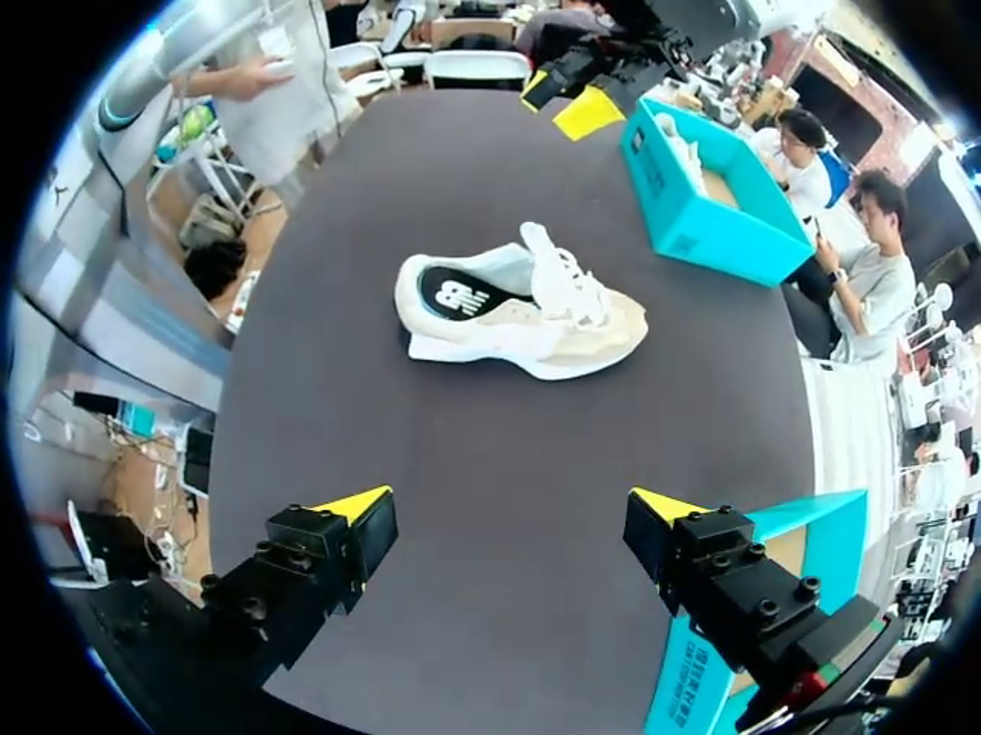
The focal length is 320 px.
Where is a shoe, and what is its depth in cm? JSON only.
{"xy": [518, 305], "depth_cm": 27.9}
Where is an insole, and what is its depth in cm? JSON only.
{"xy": [454, 294], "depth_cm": 31.3}
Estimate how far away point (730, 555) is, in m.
0.062
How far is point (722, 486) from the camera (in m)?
0.353
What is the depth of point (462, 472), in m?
0.337
